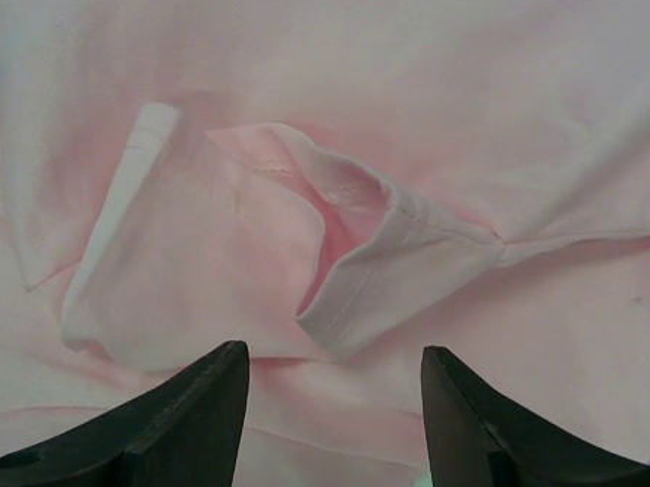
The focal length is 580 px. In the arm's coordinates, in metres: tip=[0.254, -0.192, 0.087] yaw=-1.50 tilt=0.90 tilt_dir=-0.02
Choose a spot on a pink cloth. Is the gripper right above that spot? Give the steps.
Pink cloth: at (534, 154)
Going straight down, the gripper lands at: (322, 343)
Gap right in the image ≈ 0.083 m
Gap up in the image ≈ 0.071 m
Image right, in the arm's axes = (cos(yaw), sin(yaw)) = (cos(-1.50), sin(-1.50)) = (0.071, -0.997)
Image up, in the arm's axes = (-sin(yaw), cos(yaw)) = (0.997, 0.071)
Move = gap right * image right + gap up * image up = 0.083 * (0.071, -0.997) + 0.071 * (0.997, 0.071) = (0.077, -0.078) m
New position = tip + move = (0.254, -0.192) + (0.077, -0.078) = (0.331, -0.270) m
Distance to move = sqrt(0.077^2 + (-0.078)^2) = 0.110 m
Lined up (within 0.02 m)? 0.110 >= 0.02, so no
